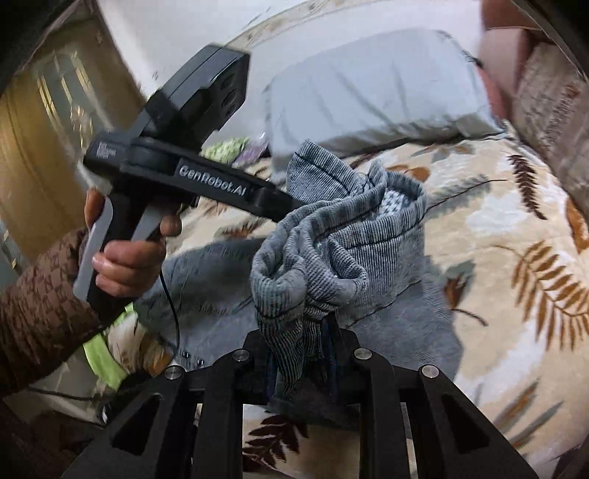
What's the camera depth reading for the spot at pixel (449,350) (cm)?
The spot at pixel (449,350) has a depth from the camera of 15.3 cm.
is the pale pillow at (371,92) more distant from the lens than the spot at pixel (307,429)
yes
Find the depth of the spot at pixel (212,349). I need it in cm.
The z-distance from the camera to the spot at pixel (212,349) is 24.2 cm.
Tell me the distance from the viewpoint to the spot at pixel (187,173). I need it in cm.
Looking through the camera, the spot at pixel (187,173) is about 9.1 cm away.
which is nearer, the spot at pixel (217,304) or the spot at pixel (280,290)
In the comparison between the spot at pixel (217,304) and the spot at pixel (280,290), the closer to the camera is the spot at pixel (280,290).
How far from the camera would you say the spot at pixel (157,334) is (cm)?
From where the picture was taken, the spot at pixel (157,334) is about 29.9 cm away.
